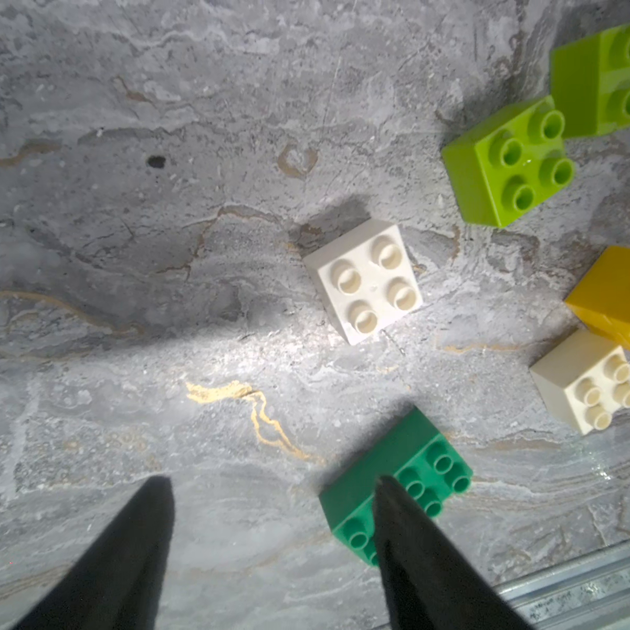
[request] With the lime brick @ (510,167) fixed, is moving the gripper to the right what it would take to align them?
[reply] yes
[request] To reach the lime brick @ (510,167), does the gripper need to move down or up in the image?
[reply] up
